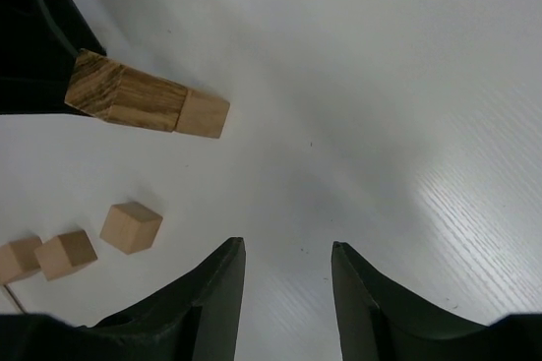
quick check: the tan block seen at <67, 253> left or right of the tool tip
left

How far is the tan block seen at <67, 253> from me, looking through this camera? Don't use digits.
thirty-one centimetres

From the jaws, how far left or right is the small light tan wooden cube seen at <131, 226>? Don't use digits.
left: twelve centimetres

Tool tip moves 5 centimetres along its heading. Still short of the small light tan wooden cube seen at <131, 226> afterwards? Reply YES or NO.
YES

